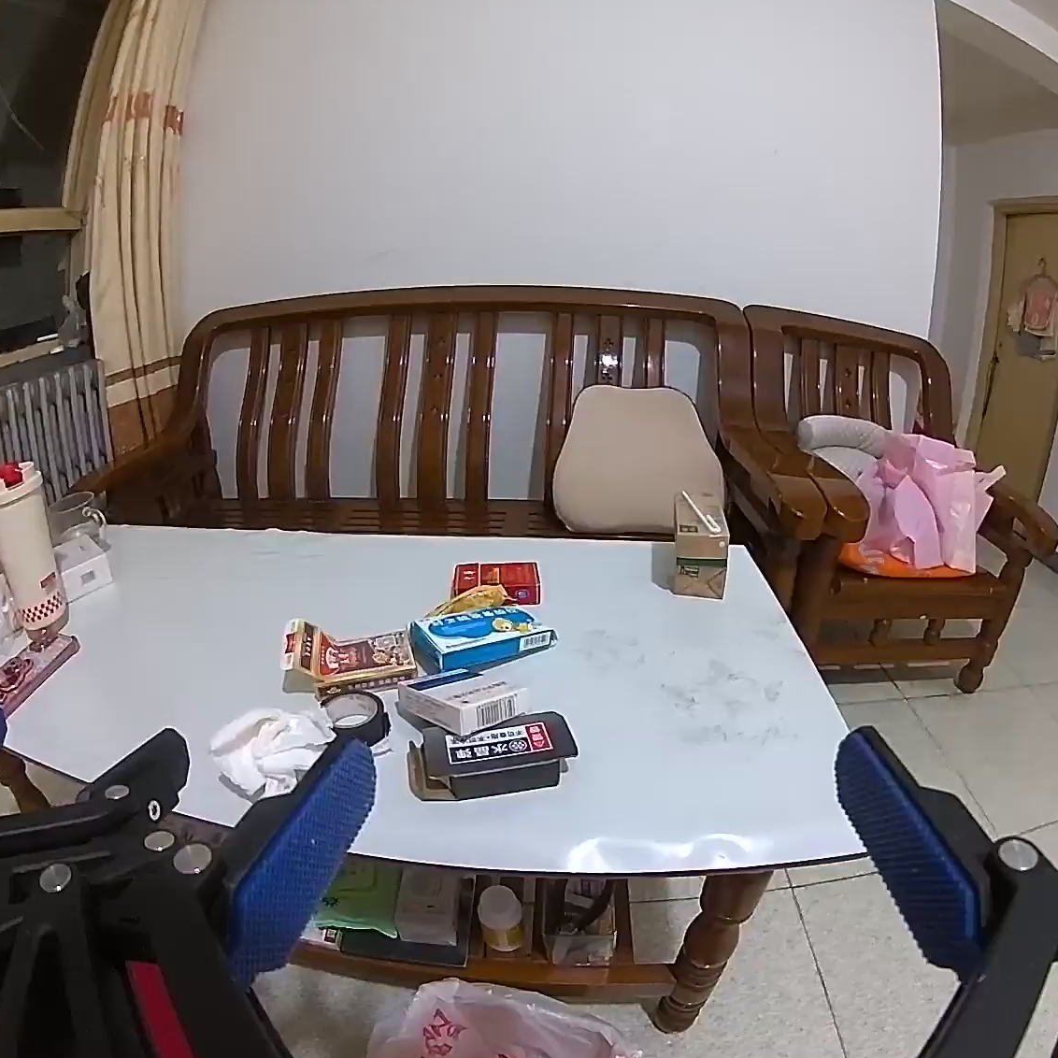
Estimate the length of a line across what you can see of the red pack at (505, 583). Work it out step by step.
True size ≈ 8.9 cm
Endpoints: (452, 583), (539, 583)
Size in the image = 539 - 452 = 87 px
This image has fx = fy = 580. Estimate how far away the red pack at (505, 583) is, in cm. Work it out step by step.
Distance from the camera = focal length * true size / size in the image = 580 * 8.9 / 87 = 59.3 cm
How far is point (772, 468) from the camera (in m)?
1.125
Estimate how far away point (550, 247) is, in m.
1.383
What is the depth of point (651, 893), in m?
0.814
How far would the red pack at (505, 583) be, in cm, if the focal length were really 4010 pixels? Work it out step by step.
Distance from the camera = focal length * true size / size in the image = 4010 * 8.9 / 87 = 410.2 cm
